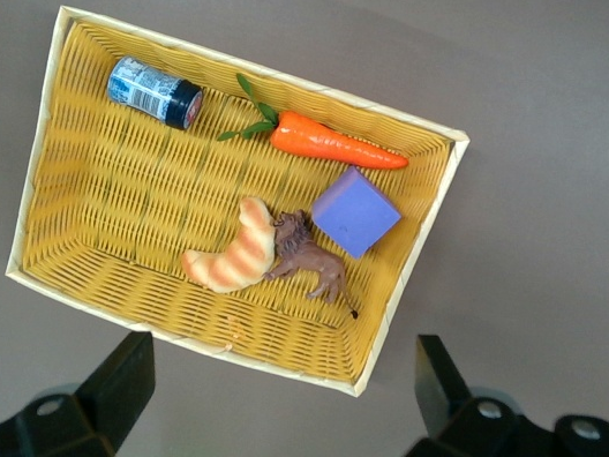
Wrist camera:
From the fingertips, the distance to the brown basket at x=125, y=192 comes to 39 centimeters.
